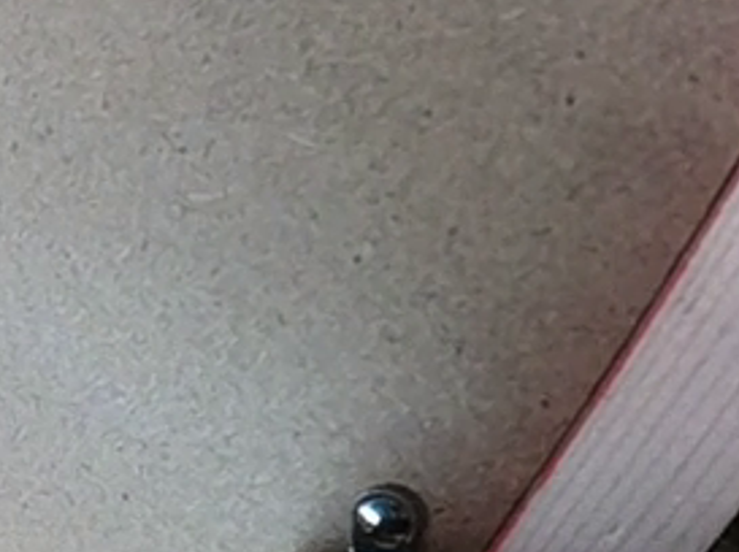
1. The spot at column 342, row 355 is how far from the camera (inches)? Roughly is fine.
Around 4 inches
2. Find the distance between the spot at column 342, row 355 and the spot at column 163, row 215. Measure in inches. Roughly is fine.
Around 1 inch
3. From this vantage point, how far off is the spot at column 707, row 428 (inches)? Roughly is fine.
Around 3 inches
